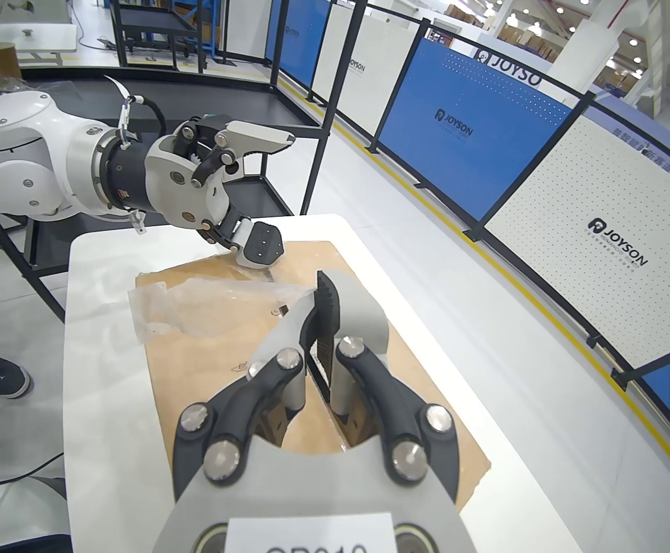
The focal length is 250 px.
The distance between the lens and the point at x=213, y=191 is 0.2 metres.
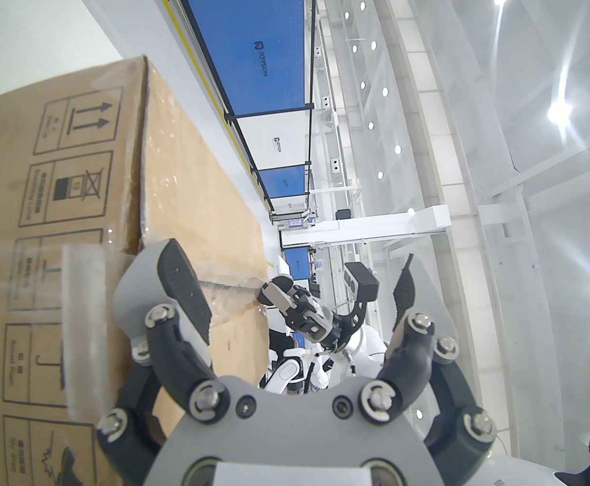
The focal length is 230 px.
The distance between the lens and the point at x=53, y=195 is 0.1 metres.
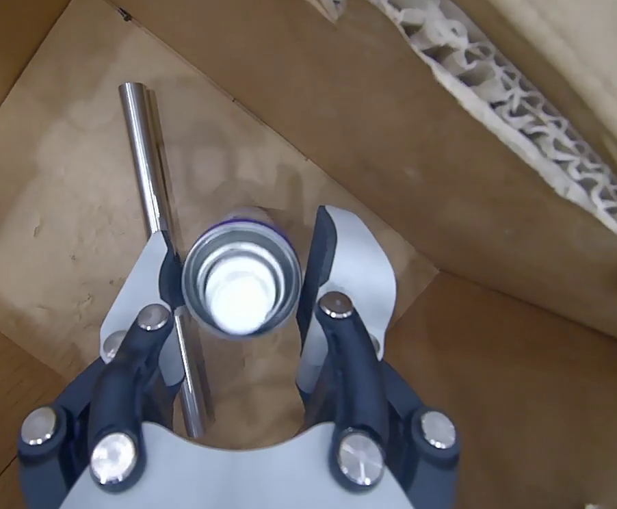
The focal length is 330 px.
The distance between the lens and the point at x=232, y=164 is 0.2 metres.
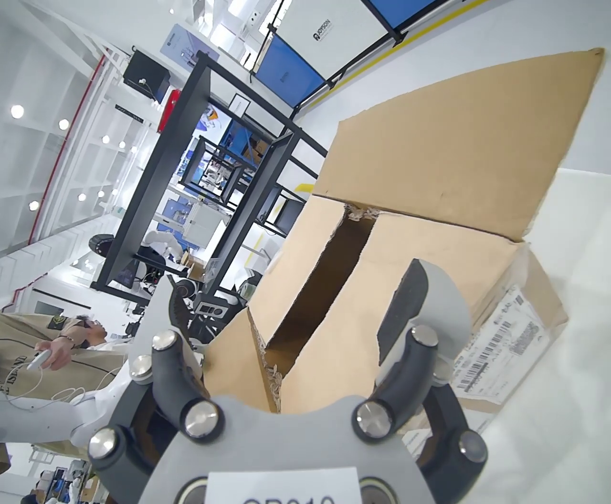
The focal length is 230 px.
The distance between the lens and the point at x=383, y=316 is 0.2 metres.
